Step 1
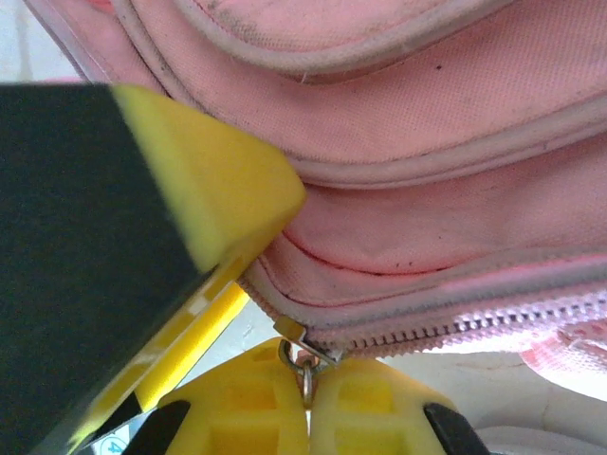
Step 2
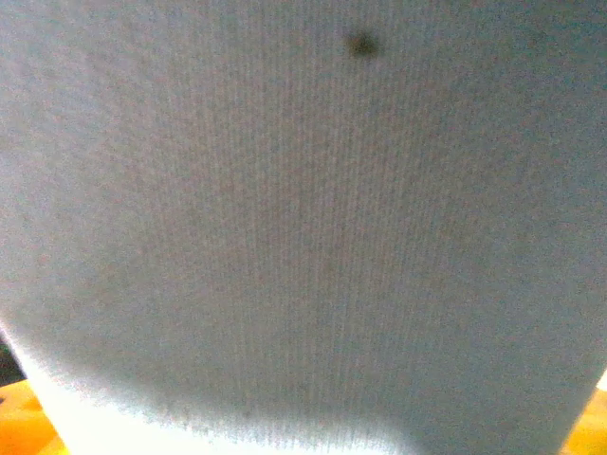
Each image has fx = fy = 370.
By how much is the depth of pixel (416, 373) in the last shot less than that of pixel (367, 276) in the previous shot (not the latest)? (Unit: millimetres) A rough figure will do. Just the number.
26
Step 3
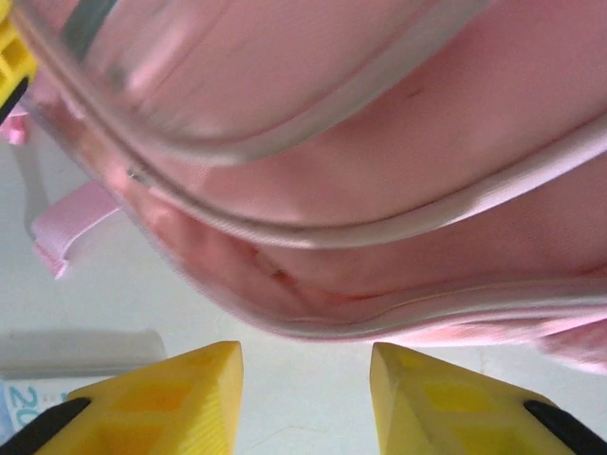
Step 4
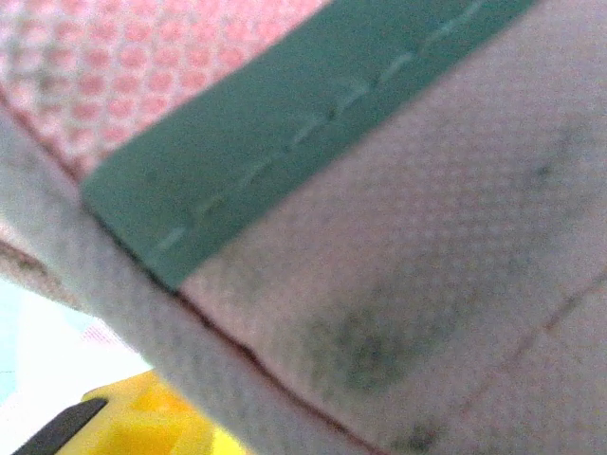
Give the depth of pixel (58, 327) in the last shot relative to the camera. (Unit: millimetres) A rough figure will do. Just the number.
157
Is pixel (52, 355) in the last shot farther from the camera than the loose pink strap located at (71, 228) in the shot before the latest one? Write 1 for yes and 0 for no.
0
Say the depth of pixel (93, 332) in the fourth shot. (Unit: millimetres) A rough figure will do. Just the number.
155
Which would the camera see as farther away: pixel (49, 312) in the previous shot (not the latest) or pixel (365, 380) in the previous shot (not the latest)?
pixel (49, 312) in the previous shot (not the latest)
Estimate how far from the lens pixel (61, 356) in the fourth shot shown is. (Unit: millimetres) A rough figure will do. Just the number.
157
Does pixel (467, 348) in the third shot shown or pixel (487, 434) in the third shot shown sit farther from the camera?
pixel (467, 348) in the third shot shown
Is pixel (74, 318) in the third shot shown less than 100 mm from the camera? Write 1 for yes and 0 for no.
0
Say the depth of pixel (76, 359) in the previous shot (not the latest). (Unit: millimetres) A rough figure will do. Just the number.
241
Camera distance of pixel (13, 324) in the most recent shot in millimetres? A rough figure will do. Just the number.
160
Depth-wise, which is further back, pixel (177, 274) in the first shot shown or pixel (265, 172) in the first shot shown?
pixel (265, 172) in the first shot shown
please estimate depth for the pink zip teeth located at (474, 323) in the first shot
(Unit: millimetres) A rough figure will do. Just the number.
67
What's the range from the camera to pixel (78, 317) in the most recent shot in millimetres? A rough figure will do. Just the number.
156
